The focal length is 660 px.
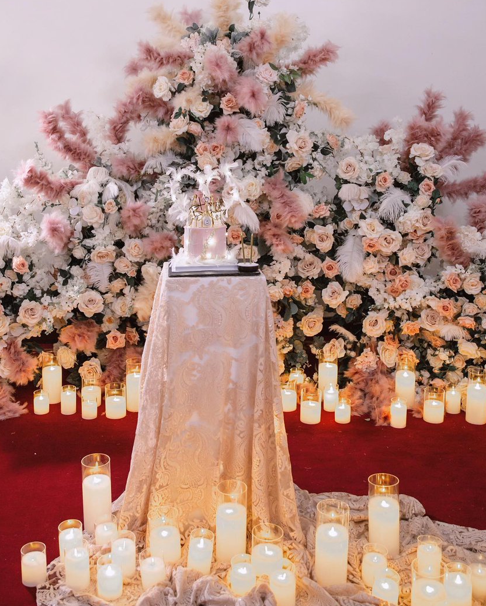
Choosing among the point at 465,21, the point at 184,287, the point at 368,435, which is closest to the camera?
the point at 184,287

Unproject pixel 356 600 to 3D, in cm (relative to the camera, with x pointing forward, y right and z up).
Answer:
(225, 39, -101)

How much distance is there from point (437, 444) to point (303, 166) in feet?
6.07

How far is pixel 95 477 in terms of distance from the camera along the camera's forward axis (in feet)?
8.59

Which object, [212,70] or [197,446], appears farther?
[212,70]

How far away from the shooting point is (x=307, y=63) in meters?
4.18

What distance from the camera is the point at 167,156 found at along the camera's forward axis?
13.8ft

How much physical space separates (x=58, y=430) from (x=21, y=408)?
383mm

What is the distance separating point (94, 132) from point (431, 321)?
2506 millimetres

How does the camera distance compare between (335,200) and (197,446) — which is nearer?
(197,446)

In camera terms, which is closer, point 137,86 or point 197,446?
point 197,446

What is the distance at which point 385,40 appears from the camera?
15.9 ft

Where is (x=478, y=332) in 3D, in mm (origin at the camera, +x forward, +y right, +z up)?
(4089, 1470, -182)

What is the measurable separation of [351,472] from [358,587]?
0.98 metres

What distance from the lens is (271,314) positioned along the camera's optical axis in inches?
98.0

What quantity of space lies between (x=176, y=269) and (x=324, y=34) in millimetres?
3074

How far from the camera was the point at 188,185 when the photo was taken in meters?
4.19

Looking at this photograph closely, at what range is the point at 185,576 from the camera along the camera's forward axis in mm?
2335

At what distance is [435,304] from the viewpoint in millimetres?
4011

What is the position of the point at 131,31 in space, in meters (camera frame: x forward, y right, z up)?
(4.74, -0.81, 1.97)

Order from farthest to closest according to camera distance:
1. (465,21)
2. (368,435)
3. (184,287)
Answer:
(465,21)
(368,435)
(184,287)

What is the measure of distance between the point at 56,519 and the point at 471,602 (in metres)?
1.66

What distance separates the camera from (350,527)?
271cm
